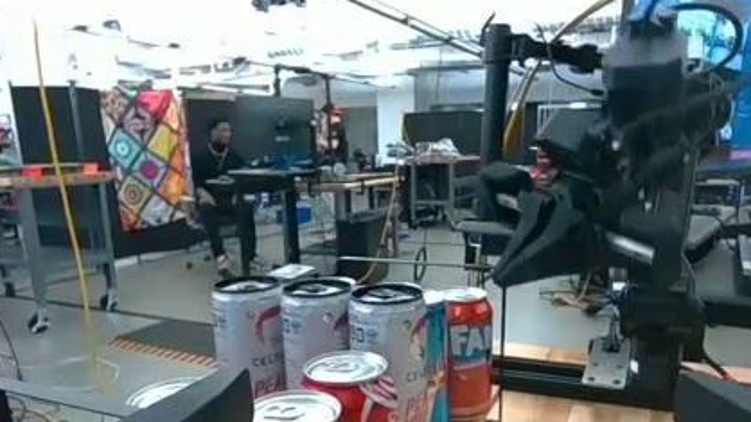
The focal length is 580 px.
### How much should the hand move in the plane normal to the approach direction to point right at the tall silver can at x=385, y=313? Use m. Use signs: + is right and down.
-0.030, 0.096

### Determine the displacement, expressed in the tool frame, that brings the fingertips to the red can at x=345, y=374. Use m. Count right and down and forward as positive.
-0.053, 0.116, 0.226

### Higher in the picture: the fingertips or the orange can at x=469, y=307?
the orange can at x=469, y=307

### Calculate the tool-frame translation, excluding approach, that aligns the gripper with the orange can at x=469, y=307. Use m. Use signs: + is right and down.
0.041, 0.141

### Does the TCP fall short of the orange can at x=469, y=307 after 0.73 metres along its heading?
no

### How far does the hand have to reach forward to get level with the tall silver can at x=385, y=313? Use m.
0.280

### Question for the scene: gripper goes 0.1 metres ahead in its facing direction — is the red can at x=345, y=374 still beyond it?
yes

